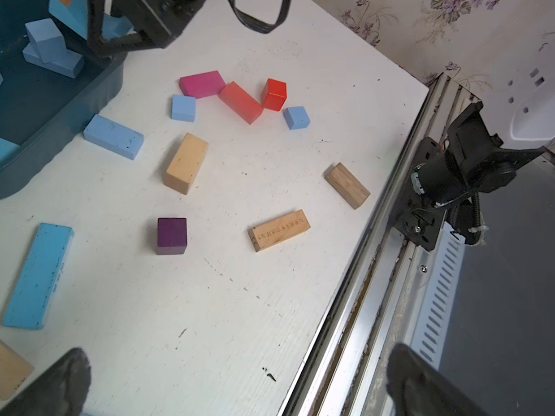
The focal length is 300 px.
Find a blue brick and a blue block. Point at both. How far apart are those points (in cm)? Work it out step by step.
Blue brick: at (106, 133), depth ≈ 35.1 cm
Blue block: at (44, 264), depth ≈ 27.8 cm
Gap across the image ≈ 12.8 cm
Depth gap = 35.1 − 27.8 = 7.3 cm
Distance = √(gap across the image² + depth gap²) = √(12.8² + 7.3²) = 14.7 cm
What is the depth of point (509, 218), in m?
0.50
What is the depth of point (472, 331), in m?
0.39
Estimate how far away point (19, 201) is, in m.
0.31
